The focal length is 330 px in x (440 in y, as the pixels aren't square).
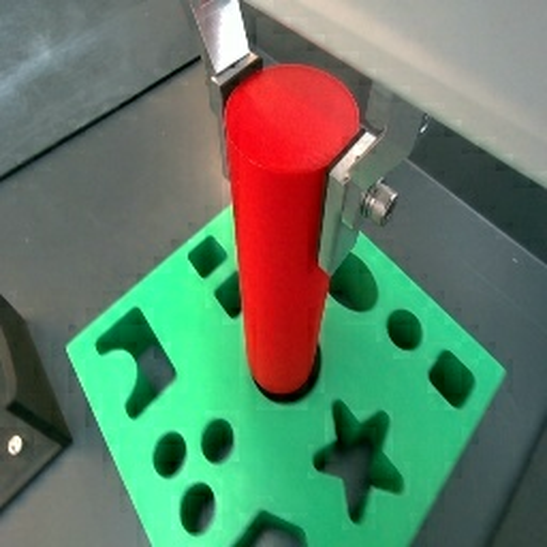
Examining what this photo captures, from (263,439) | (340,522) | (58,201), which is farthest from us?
(58,201)

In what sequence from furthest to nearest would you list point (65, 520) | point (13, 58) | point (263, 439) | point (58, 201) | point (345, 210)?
point (13, 58)
point (58, 201)
point (65, 520)
point (263, 439)
point (345, 210)

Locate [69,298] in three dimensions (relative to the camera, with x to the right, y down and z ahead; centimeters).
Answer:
(-19.8, 1.9, 33.1)

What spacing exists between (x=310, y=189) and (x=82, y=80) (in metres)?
0.456

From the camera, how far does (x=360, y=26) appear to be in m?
0.077

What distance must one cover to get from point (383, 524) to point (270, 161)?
17.7 centimetres

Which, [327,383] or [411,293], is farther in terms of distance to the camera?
[411,293]

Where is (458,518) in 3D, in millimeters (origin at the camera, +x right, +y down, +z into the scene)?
(139, 134, 240)

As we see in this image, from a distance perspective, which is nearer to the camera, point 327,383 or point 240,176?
point 240,176

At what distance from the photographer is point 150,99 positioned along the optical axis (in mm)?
473

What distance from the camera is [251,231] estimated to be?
0.138 m

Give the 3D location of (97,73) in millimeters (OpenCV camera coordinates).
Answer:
(-233, -206, 453)

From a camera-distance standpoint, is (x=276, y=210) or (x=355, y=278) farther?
(x=355, y=278)

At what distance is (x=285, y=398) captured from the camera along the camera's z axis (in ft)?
0.768

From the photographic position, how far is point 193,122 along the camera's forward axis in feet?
1.467

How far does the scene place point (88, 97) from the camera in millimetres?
449

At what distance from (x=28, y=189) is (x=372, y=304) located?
1.341 ft

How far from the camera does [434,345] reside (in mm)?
247

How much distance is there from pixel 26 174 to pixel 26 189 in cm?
2.2

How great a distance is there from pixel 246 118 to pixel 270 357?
0.339 ft

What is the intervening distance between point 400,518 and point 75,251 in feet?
1.153

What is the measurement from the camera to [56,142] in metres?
0.431

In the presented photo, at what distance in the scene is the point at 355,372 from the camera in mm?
239
